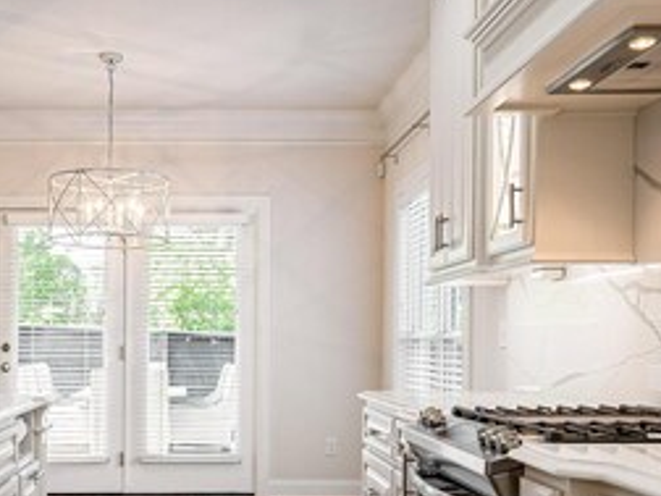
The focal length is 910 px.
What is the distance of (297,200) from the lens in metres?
6.54

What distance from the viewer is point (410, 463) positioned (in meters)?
2.81

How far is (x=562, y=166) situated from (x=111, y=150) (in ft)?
13.5

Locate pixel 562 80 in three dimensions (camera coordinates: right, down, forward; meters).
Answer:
(0.58, -0.41, 2.50)

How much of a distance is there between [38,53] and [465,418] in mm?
3721

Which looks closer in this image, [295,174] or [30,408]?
[30,408]

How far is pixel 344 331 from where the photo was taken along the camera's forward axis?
649 centimetres

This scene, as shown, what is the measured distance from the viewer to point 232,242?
6504 mm

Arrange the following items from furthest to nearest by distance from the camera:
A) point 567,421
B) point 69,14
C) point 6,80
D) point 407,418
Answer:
point 6,80, point 69,14, point 407,418, point 567,421

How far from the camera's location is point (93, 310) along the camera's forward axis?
633 cm

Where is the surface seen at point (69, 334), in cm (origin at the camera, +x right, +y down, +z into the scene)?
(-186, 61, 628)

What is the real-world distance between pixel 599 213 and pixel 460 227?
27.2 inches

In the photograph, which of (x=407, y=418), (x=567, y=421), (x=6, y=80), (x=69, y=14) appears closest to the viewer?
(x=567, y=421)

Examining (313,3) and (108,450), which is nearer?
(313,3)

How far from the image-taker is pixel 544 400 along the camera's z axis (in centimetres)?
337

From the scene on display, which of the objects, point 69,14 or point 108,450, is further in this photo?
point 108,450

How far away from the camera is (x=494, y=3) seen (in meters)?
2.53

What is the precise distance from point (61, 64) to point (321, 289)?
235 cm

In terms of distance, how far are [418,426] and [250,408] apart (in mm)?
3829

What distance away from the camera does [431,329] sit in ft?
17.6

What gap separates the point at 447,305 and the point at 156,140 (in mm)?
2552

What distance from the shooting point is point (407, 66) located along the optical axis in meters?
5.67

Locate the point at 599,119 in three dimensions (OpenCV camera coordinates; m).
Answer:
(0.79, -0.37, 2.96)
